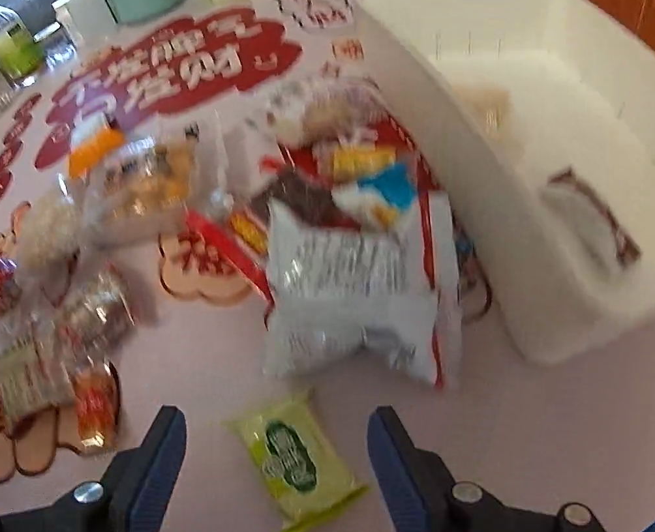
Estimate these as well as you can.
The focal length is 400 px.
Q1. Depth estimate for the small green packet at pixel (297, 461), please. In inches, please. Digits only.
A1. 6.6

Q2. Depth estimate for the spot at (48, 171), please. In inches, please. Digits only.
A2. 13.3

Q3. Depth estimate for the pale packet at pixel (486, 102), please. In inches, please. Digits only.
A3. 10.4

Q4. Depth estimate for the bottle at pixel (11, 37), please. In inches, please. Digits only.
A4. 16.6

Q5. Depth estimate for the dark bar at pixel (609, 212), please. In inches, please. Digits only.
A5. 8.8

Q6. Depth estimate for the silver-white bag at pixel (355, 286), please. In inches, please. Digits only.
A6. 6.4

